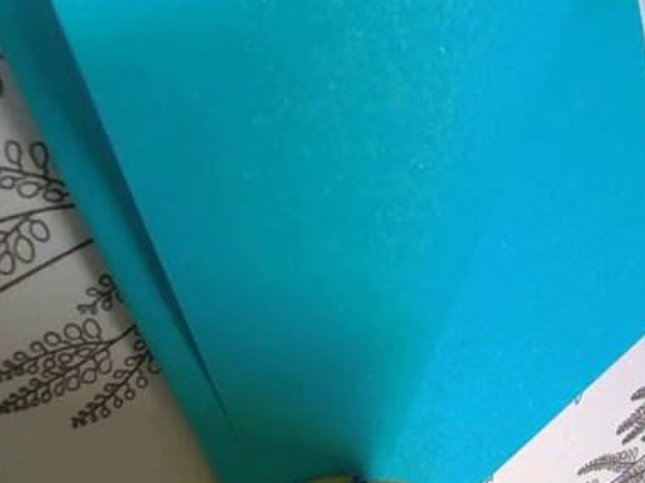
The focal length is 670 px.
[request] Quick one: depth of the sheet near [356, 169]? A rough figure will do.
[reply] About 9 cm.
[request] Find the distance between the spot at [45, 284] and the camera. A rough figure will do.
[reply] About 7 cm.
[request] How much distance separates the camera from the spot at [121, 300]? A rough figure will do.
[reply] About 7 cm.
